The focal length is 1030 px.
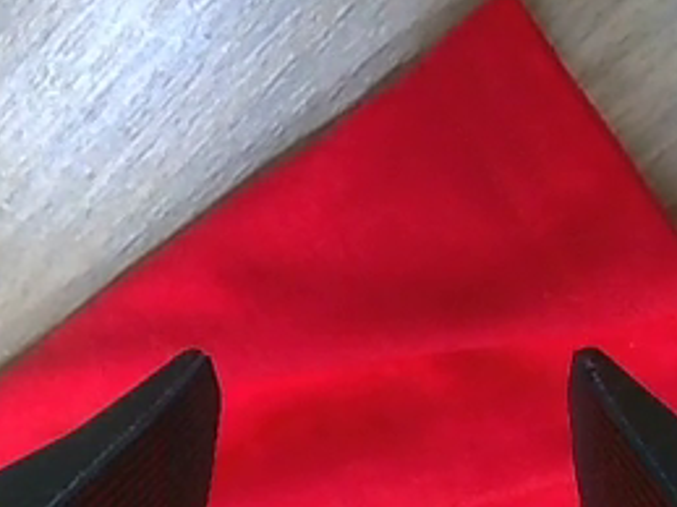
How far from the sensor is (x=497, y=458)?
20.4 centimetres

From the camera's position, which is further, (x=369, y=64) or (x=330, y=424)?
(x=330, y=424)

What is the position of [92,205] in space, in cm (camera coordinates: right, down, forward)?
(-4.8, -1.0, 20.8)

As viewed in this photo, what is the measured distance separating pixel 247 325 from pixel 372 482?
4.1 centimetres

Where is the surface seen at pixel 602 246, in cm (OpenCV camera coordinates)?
(4.8, -0.1, 18.5)

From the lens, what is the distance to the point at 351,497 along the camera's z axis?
21.1 cm

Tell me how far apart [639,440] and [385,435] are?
107mm

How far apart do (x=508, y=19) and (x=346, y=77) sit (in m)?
0.031

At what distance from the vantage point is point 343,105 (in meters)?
0.186

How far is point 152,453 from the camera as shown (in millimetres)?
117

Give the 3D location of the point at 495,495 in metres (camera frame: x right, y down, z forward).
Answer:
(0.032, 0.049, 0.207)

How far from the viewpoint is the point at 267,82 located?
0.186 metres

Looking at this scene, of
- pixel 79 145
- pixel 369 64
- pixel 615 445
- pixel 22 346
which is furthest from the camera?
pixel 22 346

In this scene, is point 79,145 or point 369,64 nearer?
point 369,64

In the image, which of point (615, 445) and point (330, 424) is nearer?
point (615, 445)

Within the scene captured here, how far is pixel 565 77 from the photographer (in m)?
0.174

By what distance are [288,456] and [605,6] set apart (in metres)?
0.109

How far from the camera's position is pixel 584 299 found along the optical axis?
0.190 m

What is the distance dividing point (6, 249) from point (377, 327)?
0.079 metres

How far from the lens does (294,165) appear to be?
0.631 feet

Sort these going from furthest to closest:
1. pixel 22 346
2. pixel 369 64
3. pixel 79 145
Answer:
pixel 22 346 → pixel 79 145 → pixel 369 64

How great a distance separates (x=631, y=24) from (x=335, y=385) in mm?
92

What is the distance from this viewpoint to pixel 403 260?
0.645 ft
